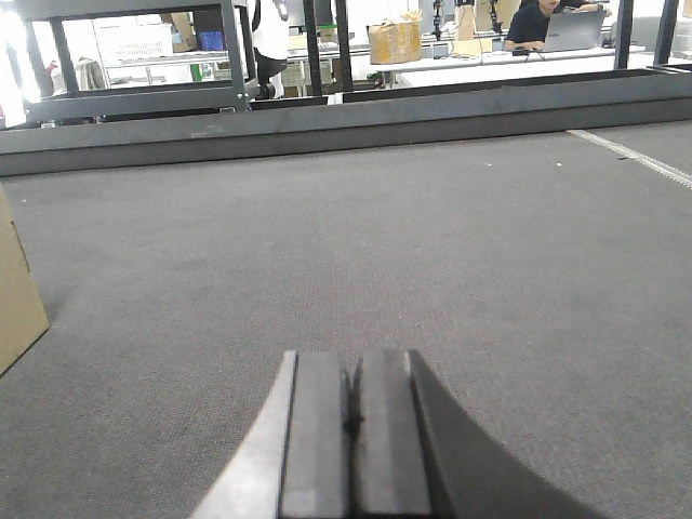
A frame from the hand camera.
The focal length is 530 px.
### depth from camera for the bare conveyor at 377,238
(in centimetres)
approx. 56.8 cm

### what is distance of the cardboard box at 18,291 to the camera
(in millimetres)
approx. 423 mm

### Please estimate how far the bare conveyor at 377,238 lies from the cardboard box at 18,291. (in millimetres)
approx. 327 mm

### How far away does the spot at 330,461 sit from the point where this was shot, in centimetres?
approx. 8.0 cm

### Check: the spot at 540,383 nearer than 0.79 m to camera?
yes

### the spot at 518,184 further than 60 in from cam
no

